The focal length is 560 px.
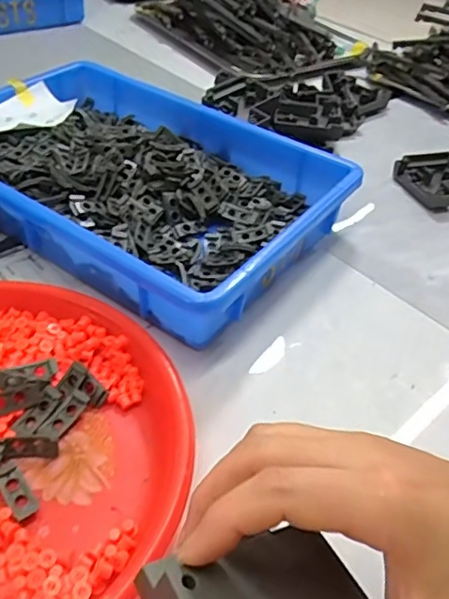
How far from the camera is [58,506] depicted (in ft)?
1.03

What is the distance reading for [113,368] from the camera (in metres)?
0.38

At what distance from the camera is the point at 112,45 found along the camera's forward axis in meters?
0.86

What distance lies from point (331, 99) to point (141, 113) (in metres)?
0.23

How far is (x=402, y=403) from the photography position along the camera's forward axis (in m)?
0.40

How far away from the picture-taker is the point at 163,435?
34.3 centimetres

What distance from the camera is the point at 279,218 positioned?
0.51 metres

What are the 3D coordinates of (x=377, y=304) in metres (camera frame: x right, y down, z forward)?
(0.126, 0.004, 0.466)

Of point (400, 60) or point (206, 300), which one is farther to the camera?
point (400, 60)

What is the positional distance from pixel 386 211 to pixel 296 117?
0.16 m

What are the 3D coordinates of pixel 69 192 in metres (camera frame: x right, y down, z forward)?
(-0.133, -0.091, 0.471)

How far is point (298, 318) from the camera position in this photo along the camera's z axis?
0.44 metres

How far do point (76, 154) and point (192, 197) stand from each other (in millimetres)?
118

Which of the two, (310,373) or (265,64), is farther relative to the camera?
(265,64)

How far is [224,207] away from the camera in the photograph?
51.1 centimetres

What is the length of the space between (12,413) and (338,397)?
0.22 meters

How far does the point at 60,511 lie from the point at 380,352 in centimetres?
25.1

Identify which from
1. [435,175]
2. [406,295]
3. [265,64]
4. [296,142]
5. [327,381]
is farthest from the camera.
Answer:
[265,64]

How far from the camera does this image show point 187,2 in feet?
2.91

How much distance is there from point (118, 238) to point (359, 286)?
0.21 metres

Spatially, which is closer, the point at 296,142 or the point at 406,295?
the point at 406,295

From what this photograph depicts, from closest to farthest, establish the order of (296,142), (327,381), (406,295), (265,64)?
(327,381) < (406,295) < (296,142) < (265,64)

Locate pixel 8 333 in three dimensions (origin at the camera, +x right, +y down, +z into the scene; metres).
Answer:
(-0.147, 0.023, 0.380)
